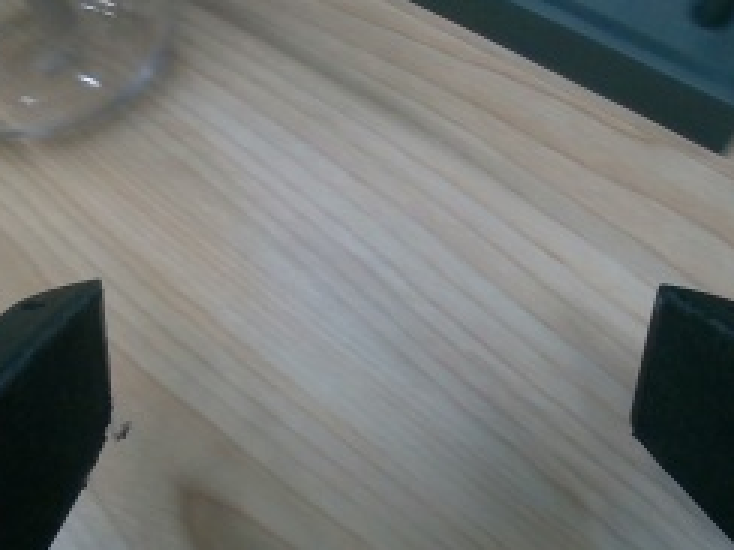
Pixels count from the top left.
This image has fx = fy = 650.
camera range to the surface at (209,419) (millimetres) ... 121
the jar @ (43,31) distance to camera (millimetres) ... 168
the surface at (284,320) observed depth (millimetres) ... 133
